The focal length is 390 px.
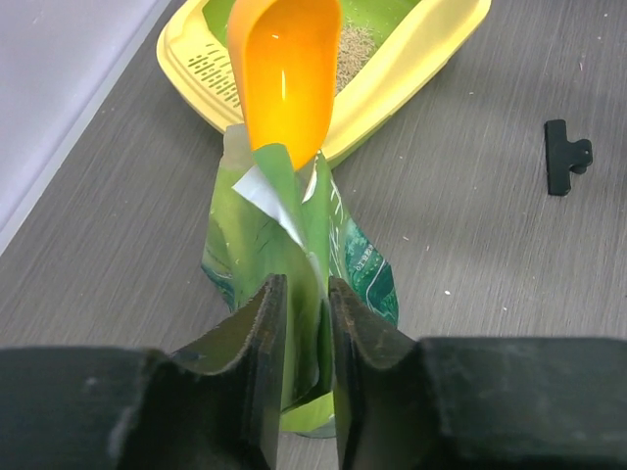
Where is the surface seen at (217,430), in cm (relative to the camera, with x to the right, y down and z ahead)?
(-1.3, 2.7, 5.3)

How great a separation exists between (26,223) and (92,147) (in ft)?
0.411

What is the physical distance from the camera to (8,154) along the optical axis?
47.5cm

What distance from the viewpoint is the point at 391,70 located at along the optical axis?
14.75 inches

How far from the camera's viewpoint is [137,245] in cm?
45.9

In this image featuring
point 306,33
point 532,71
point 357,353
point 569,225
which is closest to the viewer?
point 357,353

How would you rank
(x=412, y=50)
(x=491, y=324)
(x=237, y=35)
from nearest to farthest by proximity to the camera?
1. (x=237, y=35)
2. (x=412, y=50)
3. (x=491, y=324)

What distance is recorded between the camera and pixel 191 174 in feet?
1.593

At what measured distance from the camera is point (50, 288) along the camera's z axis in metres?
0.449

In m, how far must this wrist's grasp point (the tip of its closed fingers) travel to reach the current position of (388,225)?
0.314

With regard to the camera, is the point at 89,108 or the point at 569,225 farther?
the point at 89,108

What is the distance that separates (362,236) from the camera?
322 millimetres

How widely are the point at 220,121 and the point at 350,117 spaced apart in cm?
13.5

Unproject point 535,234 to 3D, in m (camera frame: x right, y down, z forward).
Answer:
(0.252, -0.003, 0.435)

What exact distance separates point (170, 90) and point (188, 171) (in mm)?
133

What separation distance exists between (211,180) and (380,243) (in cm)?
22.3

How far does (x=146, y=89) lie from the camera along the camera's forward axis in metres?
0.532

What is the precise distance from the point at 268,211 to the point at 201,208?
1.060ft

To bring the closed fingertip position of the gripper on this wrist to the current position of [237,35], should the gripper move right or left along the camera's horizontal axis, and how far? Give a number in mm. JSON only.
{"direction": "left", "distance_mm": 33}

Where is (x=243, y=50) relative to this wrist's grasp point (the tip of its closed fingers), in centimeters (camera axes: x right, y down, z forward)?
(-3.1, -10.8, 3.5)

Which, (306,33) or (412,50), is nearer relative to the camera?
(306,33)

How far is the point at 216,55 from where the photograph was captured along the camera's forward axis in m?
0.430

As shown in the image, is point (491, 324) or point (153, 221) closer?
point (491, 324)

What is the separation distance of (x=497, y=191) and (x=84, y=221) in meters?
0.504

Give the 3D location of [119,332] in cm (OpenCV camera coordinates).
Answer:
(-21.9, 10.7, 42.8)

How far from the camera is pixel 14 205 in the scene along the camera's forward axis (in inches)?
19.45

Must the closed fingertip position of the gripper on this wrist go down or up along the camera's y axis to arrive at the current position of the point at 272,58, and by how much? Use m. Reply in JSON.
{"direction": "up", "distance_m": 0.113}
